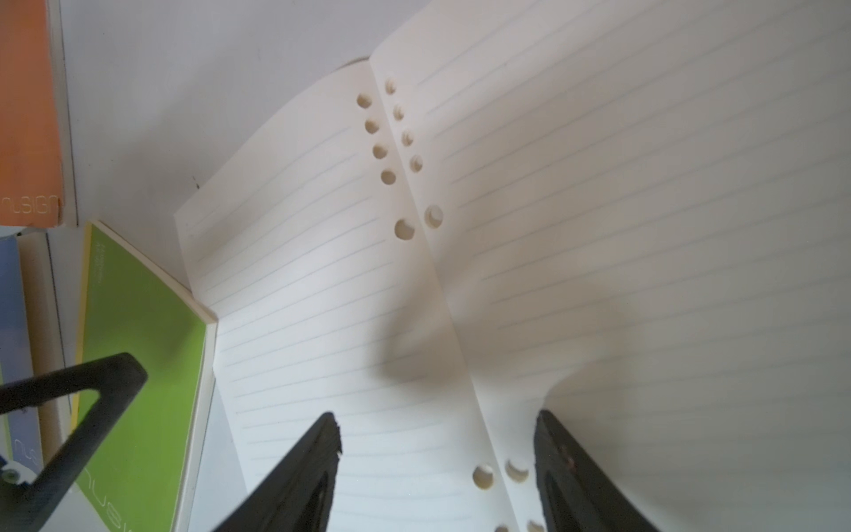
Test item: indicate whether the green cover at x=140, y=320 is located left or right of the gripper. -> left
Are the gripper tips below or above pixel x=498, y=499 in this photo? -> above
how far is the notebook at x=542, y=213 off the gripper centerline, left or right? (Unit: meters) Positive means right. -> +0.036
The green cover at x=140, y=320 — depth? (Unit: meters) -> 0.189
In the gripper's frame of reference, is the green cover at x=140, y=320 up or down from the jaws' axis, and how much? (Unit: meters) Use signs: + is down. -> +0.027
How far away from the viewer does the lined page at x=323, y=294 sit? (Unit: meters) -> 0.131
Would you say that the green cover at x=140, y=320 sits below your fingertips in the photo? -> no
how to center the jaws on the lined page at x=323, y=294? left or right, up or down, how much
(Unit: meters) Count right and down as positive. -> [-0.046, -0.018]
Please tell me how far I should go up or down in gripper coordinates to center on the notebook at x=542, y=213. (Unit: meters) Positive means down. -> -0.058
